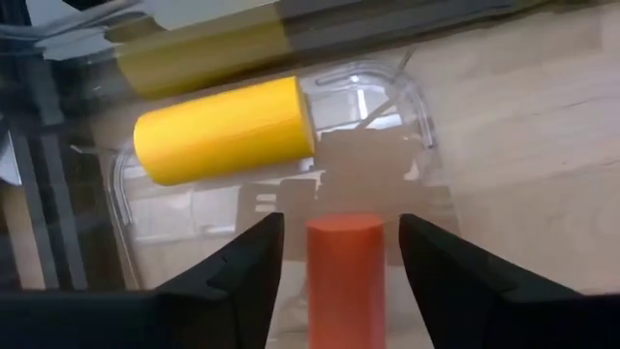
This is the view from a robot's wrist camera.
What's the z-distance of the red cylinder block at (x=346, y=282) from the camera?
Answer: From where the picture was taken, the red cylinder block at (x=346, y=282) is about 102 millimeters away.
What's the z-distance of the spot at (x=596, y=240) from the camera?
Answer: From where the picture was taken, the spot at (x=596, y=240) is about 118 millimeters away.
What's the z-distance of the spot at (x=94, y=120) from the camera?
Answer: From where the picture was taken, the spot at (x=94, y=120) is about 131 millimeters away.
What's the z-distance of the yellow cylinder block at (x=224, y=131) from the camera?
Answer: From where the picture was taken, the yellow cylinder block at (x=224, y=131) is about 94 millimeters away.
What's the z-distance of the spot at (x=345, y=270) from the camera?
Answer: From where the picture was taken, the spot at (x=345, y=270) is about 102 millimeters away.
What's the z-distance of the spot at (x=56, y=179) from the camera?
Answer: From where the picture was taken, the spot at (x=56, y=179) is about 123 millimeters away.
